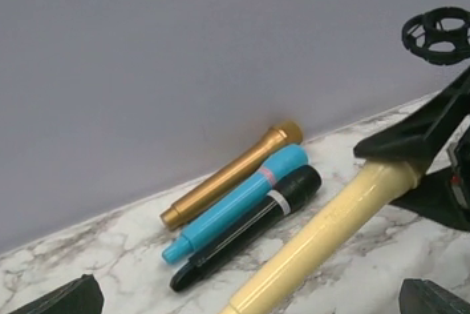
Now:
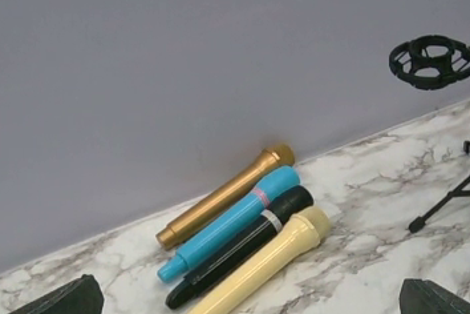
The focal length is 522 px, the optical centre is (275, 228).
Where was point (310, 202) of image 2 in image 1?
[318, 182]
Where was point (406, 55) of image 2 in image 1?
[420, 28]
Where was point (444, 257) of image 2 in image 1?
[455, 240]
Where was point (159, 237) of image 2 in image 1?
[164, 217]
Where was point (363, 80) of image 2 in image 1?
[374, 55]
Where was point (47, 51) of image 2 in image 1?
[45, 24]
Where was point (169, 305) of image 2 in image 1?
[173, 287]
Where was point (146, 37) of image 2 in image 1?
[148, 10]
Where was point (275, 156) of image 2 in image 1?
[282, 134]
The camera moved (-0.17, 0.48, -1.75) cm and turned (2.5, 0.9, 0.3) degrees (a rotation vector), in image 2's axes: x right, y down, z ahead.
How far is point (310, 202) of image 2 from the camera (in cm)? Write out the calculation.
In image 1: (318, 182)
Lens distortion: small
With the camera's turn undone = (318, 182) rotated by (-2.5, -0.9, -0.3) degrees = (309, 205)
Disparity in y = 205 - 202 = 3 px, too small to triangulate
Estimated depth: about 69.3 cm
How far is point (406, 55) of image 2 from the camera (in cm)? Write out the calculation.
In image 1: (420, 28)
Lens distortion: small
With the camera's turn undone = (420, 28) rotated by (-2.5, -0.9, -0.3) degrees = (408, 54)
Disparity in x = 408 - 406 = 2 px, too small to triangulate
Estimated depth: about 64.5 cm
